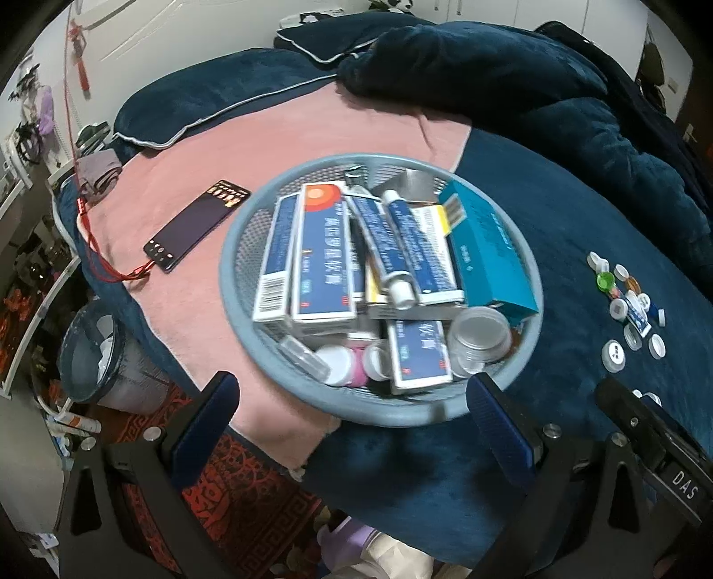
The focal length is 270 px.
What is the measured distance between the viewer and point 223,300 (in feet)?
0.538

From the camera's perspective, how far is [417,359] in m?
0.168

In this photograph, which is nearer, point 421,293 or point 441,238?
point 421,293

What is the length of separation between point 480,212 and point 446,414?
6.26 inches

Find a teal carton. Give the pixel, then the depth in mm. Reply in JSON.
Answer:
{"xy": [488, 254], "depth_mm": 174}

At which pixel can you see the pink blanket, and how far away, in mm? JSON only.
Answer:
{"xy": [160, 189], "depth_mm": 328}

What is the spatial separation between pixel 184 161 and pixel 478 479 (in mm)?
582

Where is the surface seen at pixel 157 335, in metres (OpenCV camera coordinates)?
(-0.235, 0.045, 0.262)

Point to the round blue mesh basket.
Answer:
[379, 410]

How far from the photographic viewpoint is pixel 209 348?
9.69 inches

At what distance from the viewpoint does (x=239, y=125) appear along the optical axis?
0.444m

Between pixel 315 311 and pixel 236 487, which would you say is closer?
pixel 315 311

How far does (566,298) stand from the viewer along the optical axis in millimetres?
271

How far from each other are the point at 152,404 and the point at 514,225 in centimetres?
86.4

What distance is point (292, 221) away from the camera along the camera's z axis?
0.207 metres

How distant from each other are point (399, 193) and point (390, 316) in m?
0.109

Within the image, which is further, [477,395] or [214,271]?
[214,271]

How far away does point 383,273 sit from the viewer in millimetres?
159

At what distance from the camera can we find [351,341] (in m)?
0.202

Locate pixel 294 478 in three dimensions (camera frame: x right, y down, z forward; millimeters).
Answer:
(-55, 163, 203)
